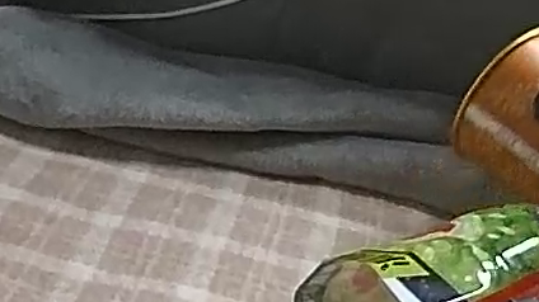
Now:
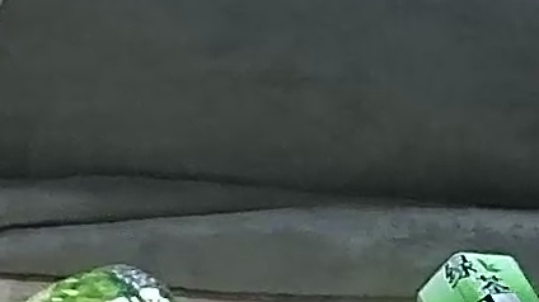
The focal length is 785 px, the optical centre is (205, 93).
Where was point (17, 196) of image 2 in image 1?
[360, 100]
